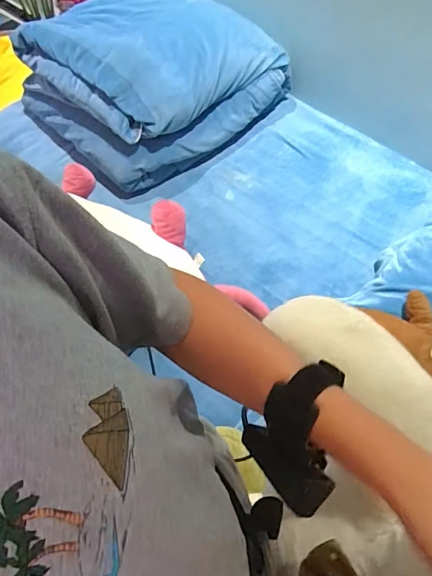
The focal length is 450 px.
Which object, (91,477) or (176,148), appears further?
(176,148)

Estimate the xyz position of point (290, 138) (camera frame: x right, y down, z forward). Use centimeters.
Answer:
(23.4, -47.1, 137.2)

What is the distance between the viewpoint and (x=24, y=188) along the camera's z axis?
220mm

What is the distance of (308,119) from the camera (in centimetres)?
141.0

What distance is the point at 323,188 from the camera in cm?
127.7

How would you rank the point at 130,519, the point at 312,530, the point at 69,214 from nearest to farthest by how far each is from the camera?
1. the point at 130,519
2. the point at 69,214
3. the point at 312,530

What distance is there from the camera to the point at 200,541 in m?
0.264

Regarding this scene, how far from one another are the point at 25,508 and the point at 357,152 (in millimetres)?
1362

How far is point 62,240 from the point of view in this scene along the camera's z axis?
0.236 meters

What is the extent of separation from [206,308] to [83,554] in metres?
0.183

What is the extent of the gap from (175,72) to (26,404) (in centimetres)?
113.7

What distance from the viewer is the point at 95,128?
120.8 cm

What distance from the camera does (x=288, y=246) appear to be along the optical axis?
1.192 meters

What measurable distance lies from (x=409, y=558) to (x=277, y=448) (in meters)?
0.138

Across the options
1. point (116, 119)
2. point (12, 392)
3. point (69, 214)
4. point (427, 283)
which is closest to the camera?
point (12, 392)

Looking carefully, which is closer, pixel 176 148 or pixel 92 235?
pixel 92 235

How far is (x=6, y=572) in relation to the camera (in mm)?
160

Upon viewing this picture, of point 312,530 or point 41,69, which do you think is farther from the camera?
point 41,69

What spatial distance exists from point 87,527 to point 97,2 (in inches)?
58.07

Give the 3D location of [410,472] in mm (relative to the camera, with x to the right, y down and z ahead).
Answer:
(111, 104, 260)

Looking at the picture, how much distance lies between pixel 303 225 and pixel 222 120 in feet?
1.307

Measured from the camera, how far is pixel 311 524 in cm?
43.6

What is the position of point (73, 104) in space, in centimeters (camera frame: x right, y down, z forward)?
(-39.8, -51.6, 122.1)
